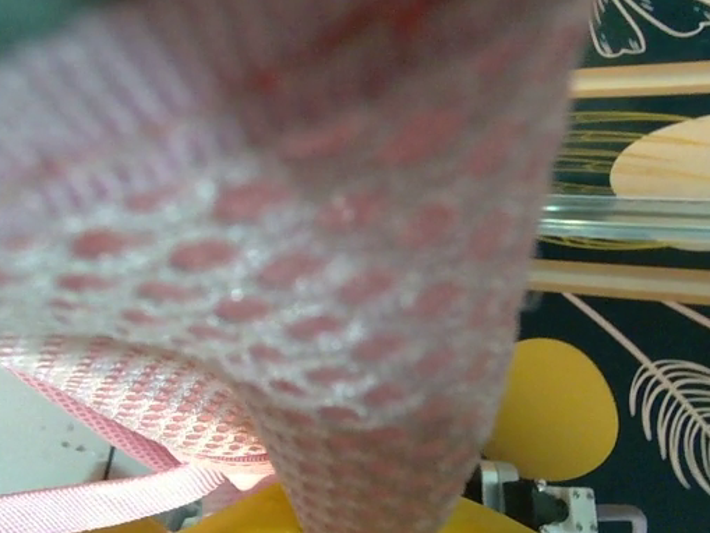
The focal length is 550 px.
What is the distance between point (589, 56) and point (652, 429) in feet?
1.422

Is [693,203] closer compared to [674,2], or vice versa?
[674,2]

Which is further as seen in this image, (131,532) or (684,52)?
(684,52)

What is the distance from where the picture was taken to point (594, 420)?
0.672 m

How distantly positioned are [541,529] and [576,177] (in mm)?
531

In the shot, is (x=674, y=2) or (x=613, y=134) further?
(x=613, y=134)

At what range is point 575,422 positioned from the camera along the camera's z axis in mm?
678

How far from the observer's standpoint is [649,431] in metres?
0.650

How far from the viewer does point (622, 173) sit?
650 millimetres

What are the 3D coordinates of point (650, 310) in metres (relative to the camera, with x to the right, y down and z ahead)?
(0.366, 0.055, 0.691)

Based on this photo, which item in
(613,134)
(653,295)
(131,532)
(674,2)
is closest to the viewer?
(131,532)

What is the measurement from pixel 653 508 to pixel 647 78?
0.466m

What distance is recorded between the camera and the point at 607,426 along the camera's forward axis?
2.185 feet

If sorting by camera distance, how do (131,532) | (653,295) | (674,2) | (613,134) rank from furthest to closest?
(653,295) → (613,134) → (674,2) → (131,532)

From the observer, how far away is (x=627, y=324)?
0.694 m

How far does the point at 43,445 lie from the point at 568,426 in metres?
0.594

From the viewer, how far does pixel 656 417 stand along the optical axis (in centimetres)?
65.2

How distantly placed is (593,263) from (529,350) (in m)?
0.142

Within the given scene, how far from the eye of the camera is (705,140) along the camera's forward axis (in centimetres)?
56.2

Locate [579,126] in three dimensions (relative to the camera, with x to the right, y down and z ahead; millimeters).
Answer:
(230, -143, 581)

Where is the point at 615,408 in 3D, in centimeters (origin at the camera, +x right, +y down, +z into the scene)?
(31.6, 17.2, 66.9)

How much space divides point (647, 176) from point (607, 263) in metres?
0.126

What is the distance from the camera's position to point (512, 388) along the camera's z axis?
0.713m
